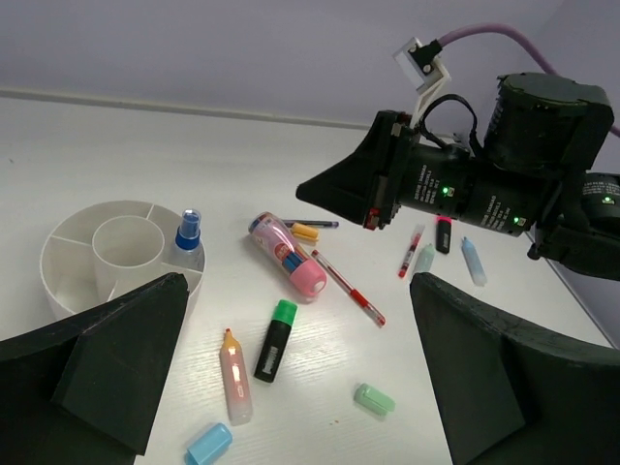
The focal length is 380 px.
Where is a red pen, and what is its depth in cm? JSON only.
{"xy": [371, 310], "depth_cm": 54.0}
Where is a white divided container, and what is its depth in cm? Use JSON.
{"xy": [132, 232], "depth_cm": 37.1}
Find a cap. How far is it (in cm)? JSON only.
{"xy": [209, 448], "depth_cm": 36.0}
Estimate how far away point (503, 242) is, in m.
0.766
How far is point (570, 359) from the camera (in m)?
0.061
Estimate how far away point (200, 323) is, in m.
0.449
